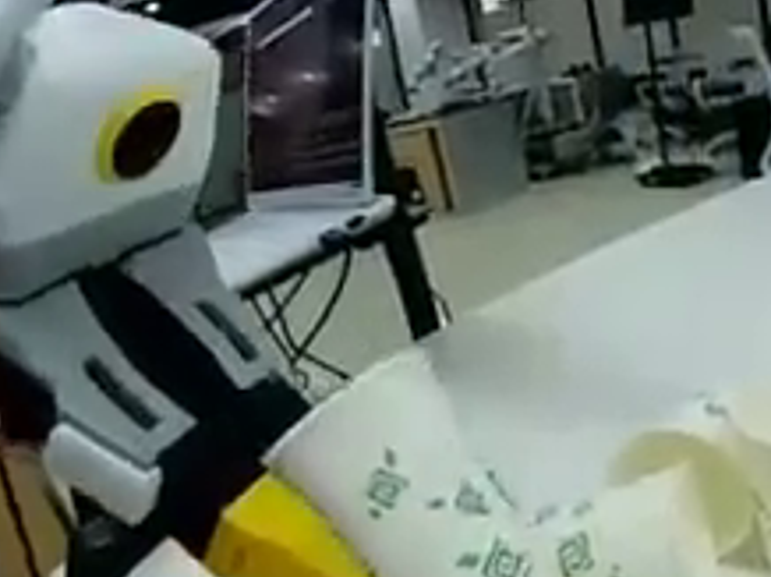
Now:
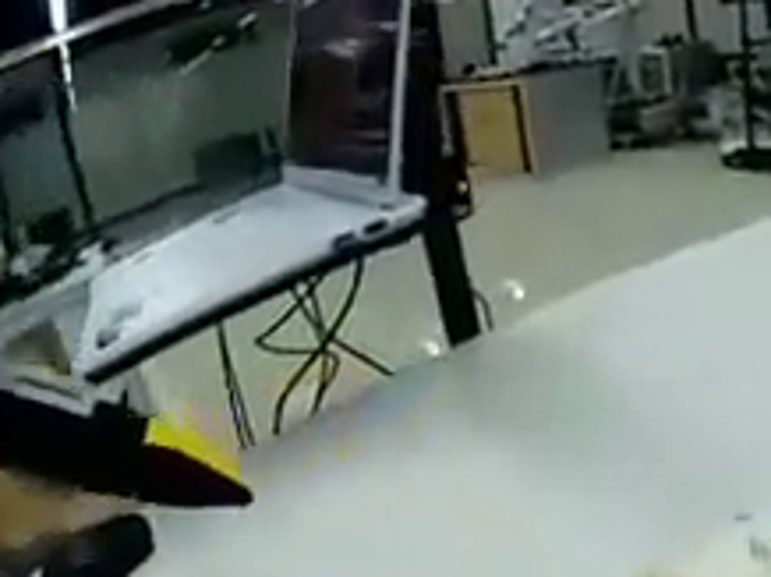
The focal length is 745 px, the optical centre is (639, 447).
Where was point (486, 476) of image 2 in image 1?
[472, 422]
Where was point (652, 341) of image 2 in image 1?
[601, 309]
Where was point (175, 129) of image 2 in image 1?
hidden
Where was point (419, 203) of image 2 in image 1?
[389, 202]
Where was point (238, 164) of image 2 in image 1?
hidden
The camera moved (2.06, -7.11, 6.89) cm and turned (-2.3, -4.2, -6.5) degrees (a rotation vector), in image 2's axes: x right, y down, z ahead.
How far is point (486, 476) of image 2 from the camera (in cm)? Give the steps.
Same point in image 1: (472, 422)
Lens distortion: small
With the camera's turn undone = (472, 422) rotated by (2.3, 4.2, 6.5) degrees = (534, 377)
Shift in y = 377 - 476 = -99 px
Pixels from centre = 377 - 447 = -70 px
Depth = (focal length × move down - pixels from centre × move ahead) / shift = (745 × (-7.11) - (-70) × 6.89) / (-99) = (-5296.95 - (-482.3)) / (-99) = -4814.65 / (-99) = 48.6 cm
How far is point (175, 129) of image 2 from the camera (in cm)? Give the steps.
Same point in image 1: hidden, so can't triangulate
Depth ≈ 442.0 cm
